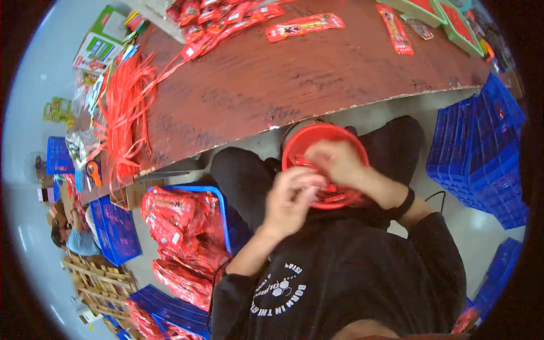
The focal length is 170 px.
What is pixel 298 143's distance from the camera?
457mm

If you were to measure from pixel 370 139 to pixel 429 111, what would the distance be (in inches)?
19.06

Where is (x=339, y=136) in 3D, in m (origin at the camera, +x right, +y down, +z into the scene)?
(0.200, -0.074, 0.455)

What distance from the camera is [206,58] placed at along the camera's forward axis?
1.480 feet

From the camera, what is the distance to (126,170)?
491mm

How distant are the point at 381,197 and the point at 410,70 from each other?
1.232 ft

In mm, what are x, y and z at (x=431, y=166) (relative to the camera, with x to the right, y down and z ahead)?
(839, 18, 591)

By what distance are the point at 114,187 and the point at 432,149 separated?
1657 millimetres

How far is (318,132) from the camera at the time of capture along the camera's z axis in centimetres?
46.5

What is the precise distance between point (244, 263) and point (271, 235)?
78mm

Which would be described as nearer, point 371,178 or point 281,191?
point 281,191

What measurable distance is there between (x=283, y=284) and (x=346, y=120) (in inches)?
27.77

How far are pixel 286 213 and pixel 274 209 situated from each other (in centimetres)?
2.0

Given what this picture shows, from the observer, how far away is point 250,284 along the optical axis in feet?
0.844

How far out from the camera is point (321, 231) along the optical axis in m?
0.298

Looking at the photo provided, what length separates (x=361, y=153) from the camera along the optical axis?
428mm

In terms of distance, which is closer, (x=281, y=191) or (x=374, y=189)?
(x=281, y=191)

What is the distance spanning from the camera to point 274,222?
26.0 cm

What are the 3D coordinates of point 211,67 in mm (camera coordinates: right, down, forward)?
(-170, -290, 447)

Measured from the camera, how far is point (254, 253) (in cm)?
27.5
